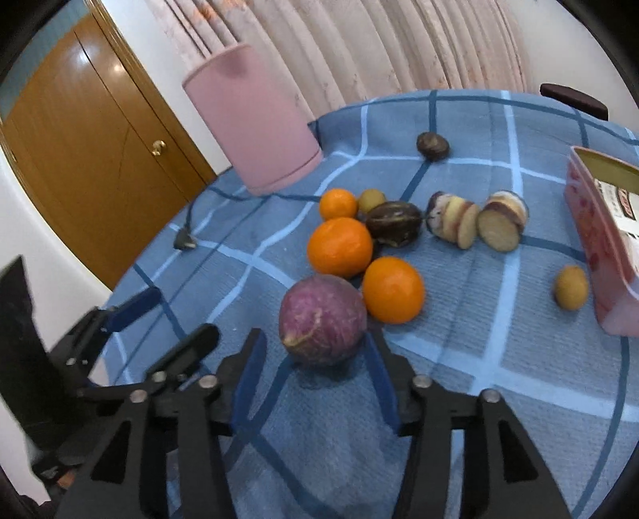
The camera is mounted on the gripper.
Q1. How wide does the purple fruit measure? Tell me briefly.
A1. A grasp on the purple fruit requires a jaw opening of about 0.043 meters.

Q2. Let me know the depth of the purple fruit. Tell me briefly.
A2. The estimated depth of the purple fruit from the camera is 0.106 meters.

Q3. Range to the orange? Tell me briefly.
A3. From the viewpoint of this photo, the orange is 0.120 meters away.

